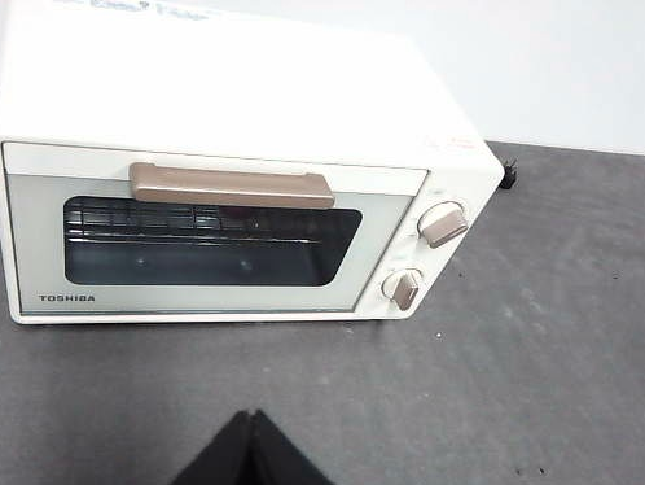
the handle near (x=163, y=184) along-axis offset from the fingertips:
26cm
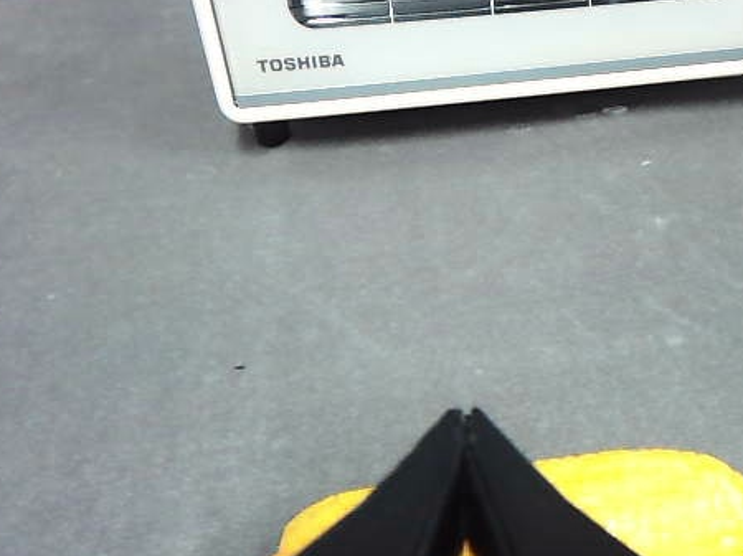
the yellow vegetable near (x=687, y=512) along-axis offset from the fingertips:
6cm
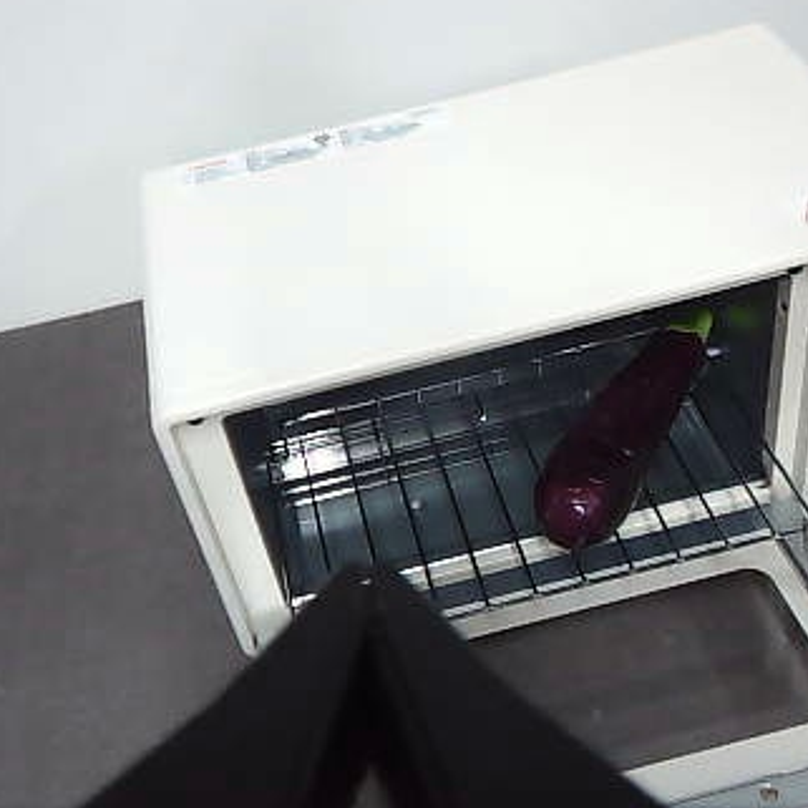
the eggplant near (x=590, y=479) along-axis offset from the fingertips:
37cm
